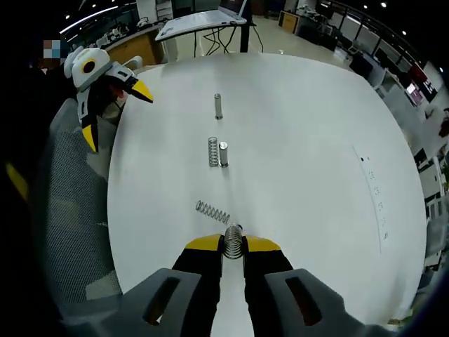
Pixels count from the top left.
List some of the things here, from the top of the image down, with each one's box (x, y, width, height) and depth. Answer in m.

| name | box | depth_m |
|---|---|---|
| silver metal pin | [214, 93, 9, 27] | 0.281 |
| silver metal pin | [219, 142, 10, 25] | 0.195 |

